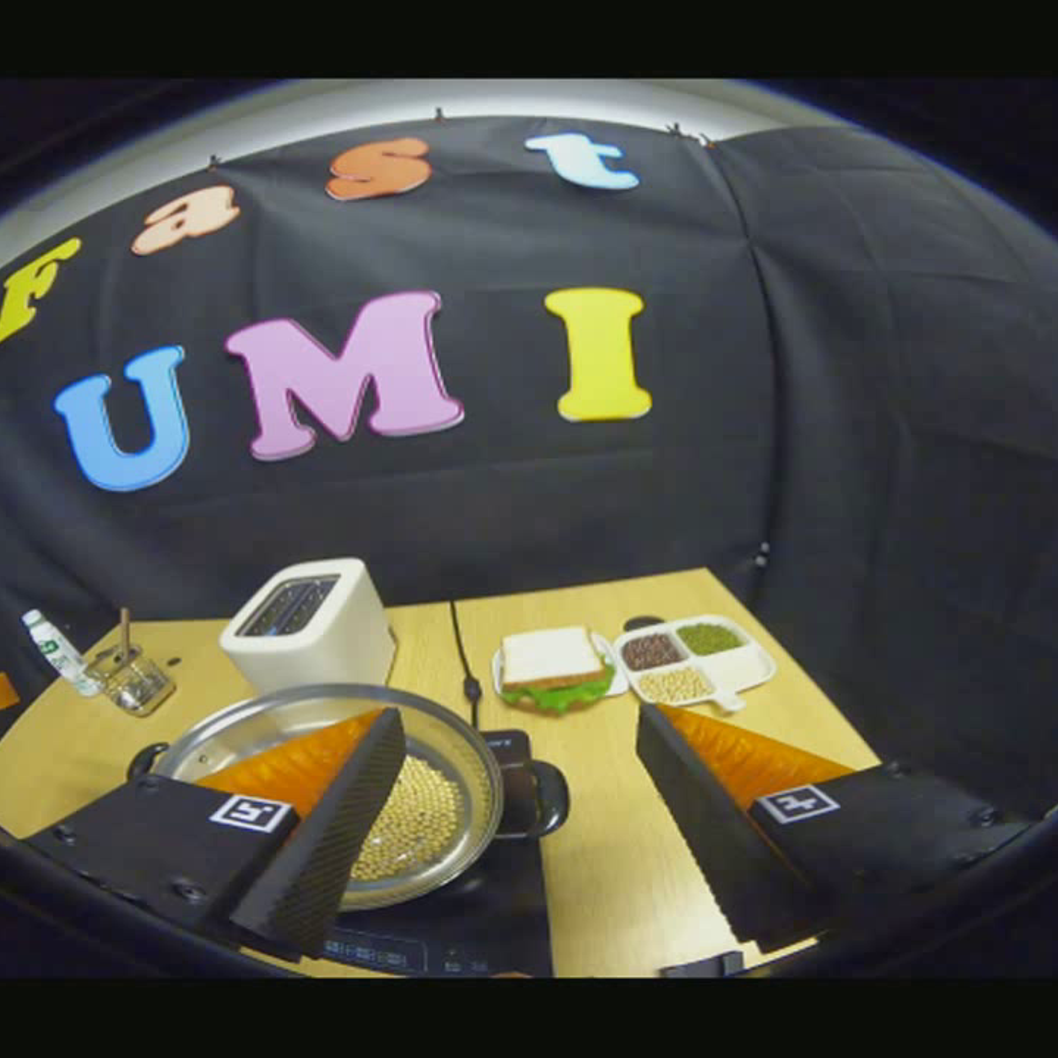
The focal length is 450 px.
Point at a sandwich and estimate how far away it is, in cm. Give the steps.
Pixel: (553, 678)
Opposite edges: (500, 676), (611, 665)
Apparent span = √((611 - 500)² + (676 - 665)²) = 112 px
Physical span ≈ 10.3 cm
Depth = focal length × physical span / apparent span = 450 × 10.3 / 112 = 41.4 cm
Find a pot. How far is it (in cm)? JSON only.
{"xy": [293, 710], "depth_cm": 32.5}
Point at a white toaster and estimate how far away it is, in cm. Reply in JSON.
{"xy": [306, 637], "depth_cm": 35.7}
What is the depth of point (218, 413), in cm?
58.5
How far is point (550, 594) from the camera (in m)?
0.635
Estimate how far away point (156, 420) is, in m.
0.557
